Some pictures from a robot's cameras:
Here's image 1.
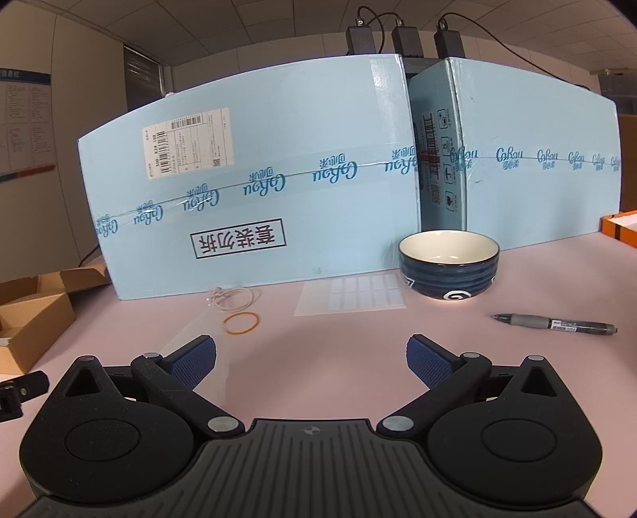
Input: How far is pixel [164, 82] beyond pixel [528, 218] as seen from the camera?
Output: About 2.87 m
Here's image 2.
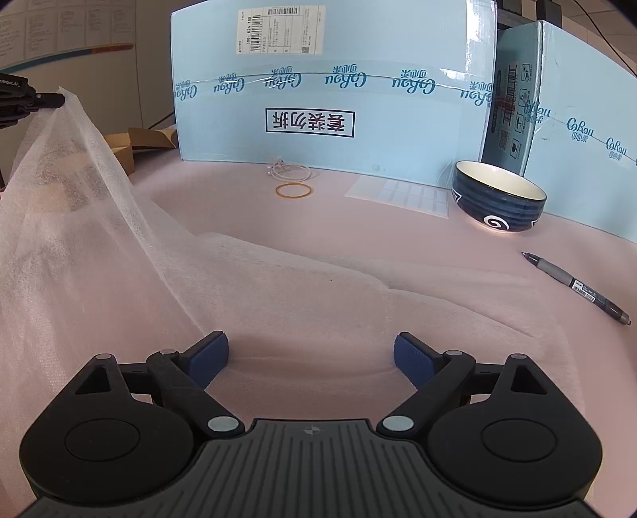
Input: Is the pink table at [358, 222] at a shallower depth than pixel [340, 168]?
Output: Yes
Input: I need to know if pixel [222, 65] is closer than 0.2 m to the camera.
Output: No
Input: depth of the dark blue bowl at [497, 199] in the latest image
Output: About 0.24 m
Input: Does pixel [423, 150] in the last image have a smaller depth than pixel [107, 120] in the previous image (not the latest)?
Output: Yes
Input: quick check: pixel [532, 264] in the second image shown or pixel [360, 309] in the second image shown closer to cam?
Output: Pixel [360, 309] in the second image shown
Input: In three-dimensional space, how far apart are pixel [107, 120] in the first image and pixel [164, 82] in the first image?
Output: About 1.72 m
